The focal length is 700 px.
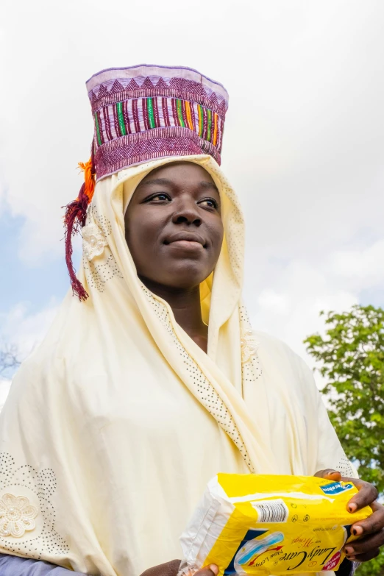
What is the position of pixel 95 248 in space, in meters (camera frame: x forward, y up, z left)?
(2.89, 0.16, 0.40)

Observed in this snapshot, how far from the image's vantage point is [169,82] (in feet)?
10.0

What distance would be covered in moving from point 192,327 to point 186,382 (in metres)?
0.45

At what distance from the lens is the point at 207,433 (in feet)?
8.10

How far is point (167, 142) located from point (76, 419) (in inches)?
47.6

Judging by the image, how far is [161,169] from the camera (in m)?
2.88

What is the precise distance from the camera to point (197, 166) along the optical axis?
2945 millimetres

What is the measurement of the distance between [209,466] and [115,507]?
0.35 meters

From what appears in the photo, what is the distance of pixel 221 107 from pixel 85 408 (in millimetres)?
1579

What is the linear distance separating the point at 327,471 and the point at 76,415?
0.89 meters

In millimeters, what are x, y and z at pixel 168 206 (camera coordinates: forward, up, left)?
(2820, 328, 93)

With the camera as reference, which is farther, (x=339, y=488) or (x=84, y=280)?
(x=84, y=280)

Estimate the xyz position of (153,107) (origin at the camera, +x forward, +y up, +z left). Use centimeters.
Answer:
(300, 77, 17)

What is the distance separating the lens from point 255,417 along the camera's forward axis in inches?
104

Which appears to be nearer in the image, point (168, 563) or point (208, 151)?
point (168, 563)

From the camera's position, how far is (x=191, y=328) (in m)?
2.96

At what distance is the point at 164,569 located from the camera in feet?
6.56

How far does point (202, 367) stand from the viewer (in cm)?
262

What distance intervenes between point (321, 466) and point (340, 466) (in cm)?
8

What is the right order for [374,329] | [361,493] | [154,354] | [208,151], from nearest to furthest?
[361,493] < [154,354] < [208,151] < [374,329]

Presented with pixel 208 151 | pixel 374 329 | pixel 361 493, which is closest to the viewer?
pixel 361 493

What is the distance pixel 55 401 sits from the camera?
2.52m

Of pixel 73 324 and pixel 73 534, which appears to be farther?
pixel 73 324
